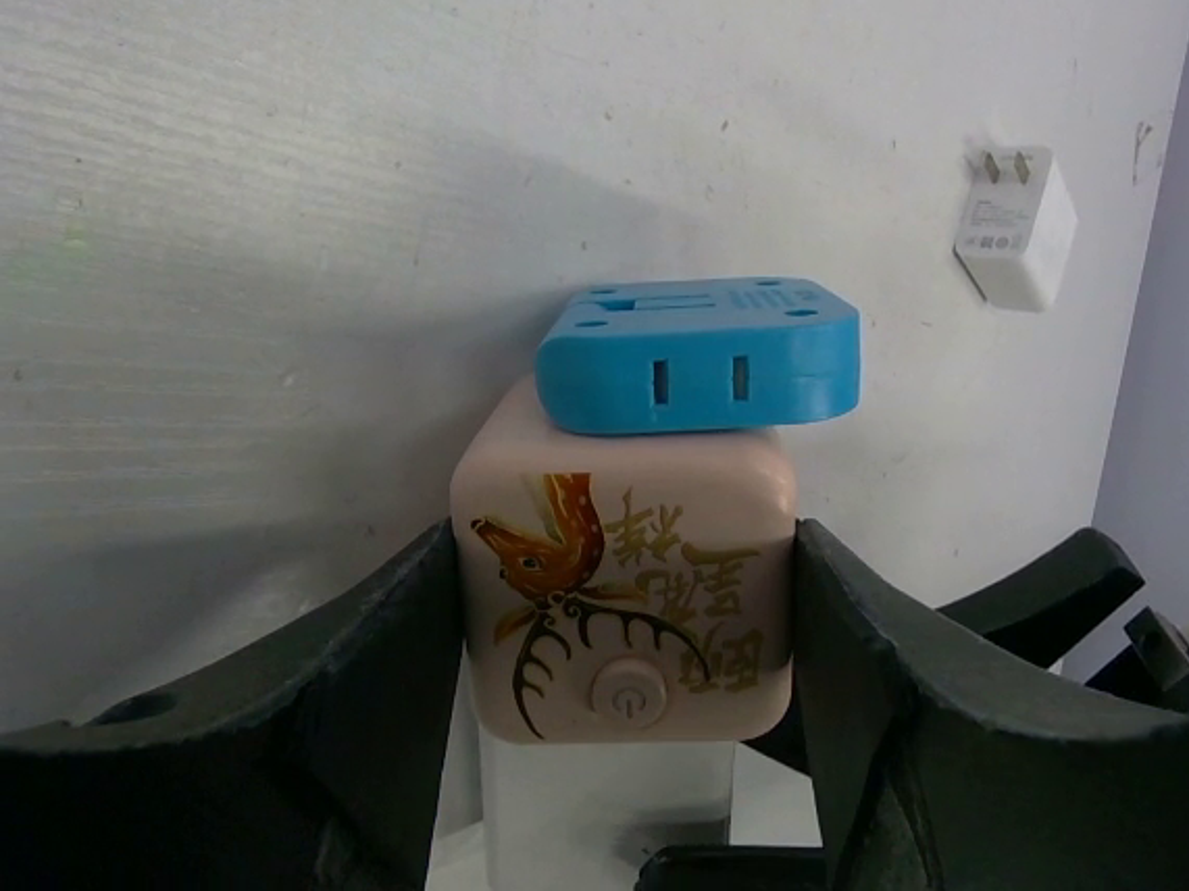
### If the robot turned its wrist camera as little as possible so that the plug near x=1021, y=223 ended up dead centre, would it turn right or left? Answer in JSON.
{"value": "right"}

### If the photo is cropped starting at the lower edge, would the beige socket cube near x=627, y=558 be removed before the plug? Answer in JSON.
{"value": "yes"}

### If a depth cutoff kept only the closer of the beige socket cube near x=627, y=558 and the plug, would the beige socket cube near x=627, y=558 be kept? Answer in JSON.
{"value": "yes"}

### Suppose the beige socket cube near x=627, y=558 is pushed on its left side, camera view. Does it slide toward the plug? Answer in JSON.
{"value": "yes"}

